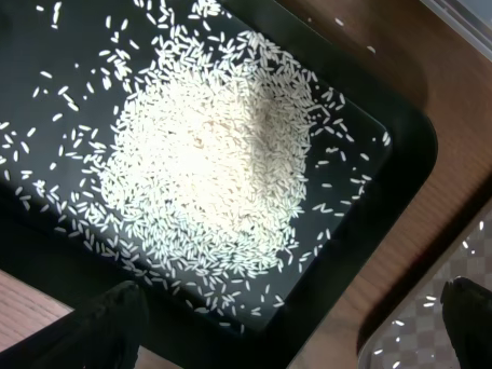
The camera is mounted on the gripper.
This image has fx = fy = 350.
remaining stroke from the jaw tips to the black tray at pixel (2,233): 9 cm
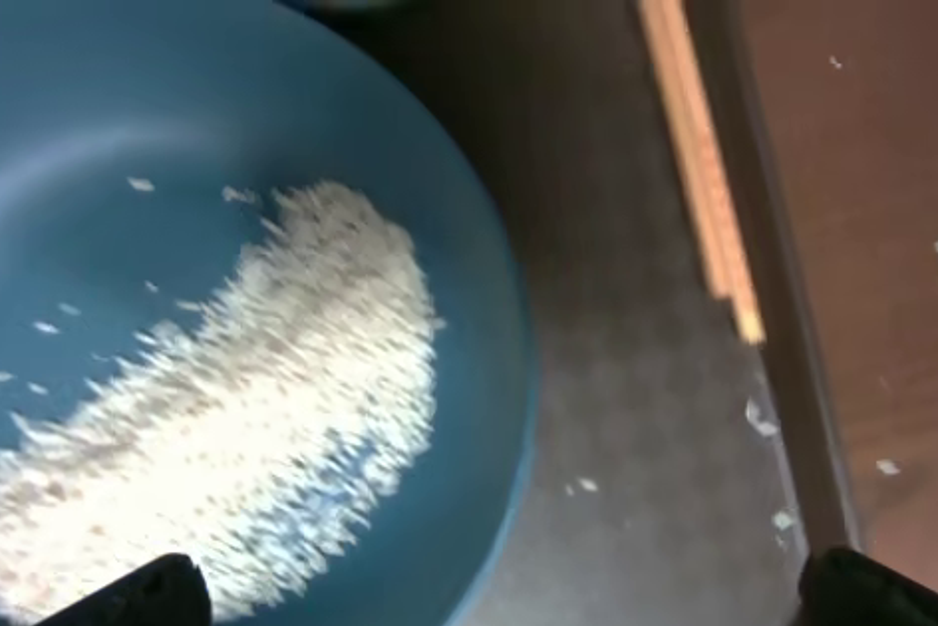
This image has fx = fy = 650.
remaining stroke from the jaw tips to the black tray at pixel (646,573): 10 cm
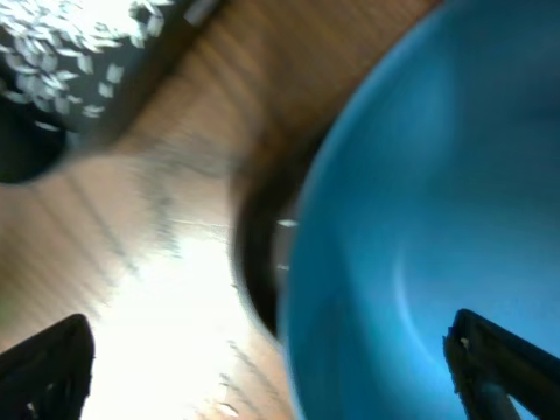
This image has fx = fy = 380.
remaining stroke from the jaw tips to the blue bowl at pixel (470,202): 6 cm
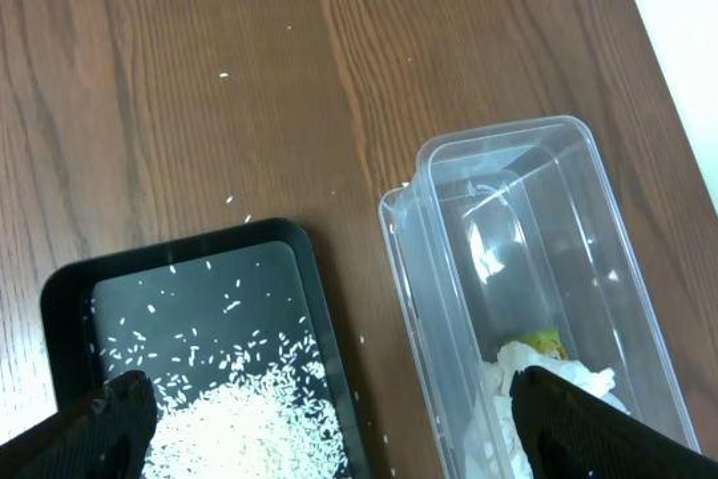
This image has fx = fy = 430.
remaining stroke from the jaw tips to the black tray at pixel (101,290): 20 cm
